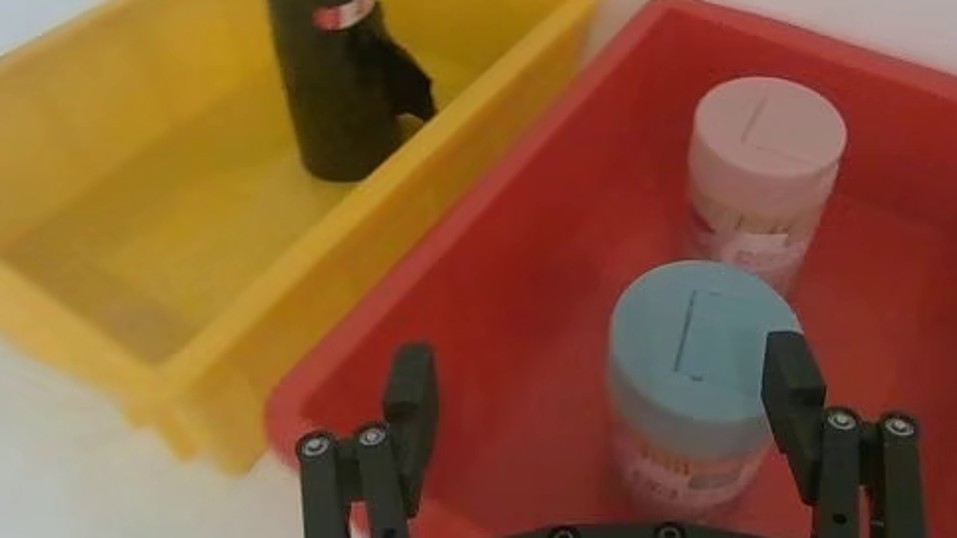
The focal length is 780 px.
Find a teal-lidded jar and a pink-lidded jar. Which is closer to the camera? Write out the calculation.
Teal-lidded jar: at (691, 324), depth ~ 19.9 cm
Pink-lidded jar: at (767, 145), depth ~ 24.9 cm
Depths: 19.9 < 24.9
Closer to the camera: teal-lidded jar
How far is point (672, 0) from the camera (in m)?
0.330
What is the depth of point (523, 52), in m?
0.304
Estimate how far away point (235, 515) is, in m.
0.249
